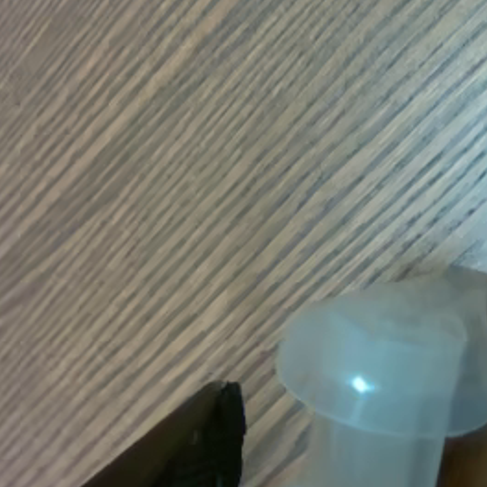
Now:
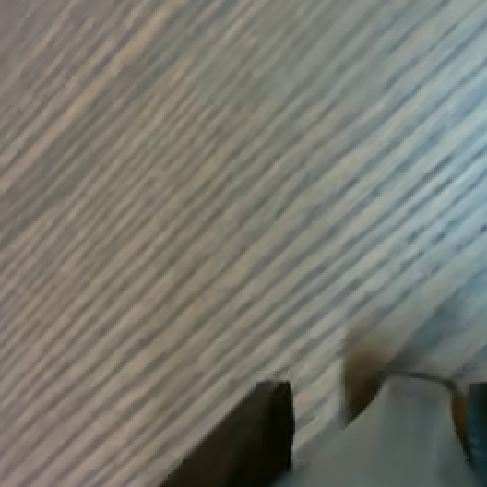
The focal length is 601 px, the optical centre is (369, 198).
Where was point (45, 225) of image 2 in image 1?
[92, 228]
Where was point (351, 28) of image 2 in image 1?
[354, 49]
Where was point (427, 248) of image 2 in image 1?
[423, 230]
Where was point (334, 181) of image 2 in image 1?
[345, 178]
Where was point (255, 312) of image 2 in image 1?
[281, 292]
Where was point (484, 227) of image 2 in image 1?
[470, 211]
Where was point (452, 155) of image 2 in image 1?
[442, 152]
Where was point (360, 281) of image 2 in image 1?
[370, 260]
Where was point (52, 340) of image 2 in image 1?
[102, 327]
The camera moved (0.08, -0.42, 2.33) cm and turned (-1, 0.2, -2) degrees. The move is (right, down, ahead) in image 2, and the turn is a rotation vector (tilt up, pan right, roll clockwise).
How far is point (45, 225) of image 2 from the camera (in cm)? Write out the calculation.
In image 1: (92, 228)
Lens distortion: small
With the camera's turn undone = (92, 228) rotated by (1, -0.2, 2) degrees = (89, 208)
Shift in x = 89 - 45 = 44 px
Pixels from centre = 89 - 369 = -280 px
Depth = (focal length · move right - pixels from centre · move ahead) / shift = (601 · 0.08 - (-280) · 2.33) / 44 = (48.08 - (-652.4)) / 44 = 700.48 / 44 = 15.9 cm
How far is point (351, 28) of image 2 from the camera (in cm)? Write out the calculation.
In image 1: (354, 49)
Lens distortion: small
With the camera's turn undone = (354, 49) rotated by (1, -0.2, 2) degrees = (357, 37)
Shift in y = 37 - 28 = 9 px, too small to triangulate
Estimated depth ≈ 12.4 cm
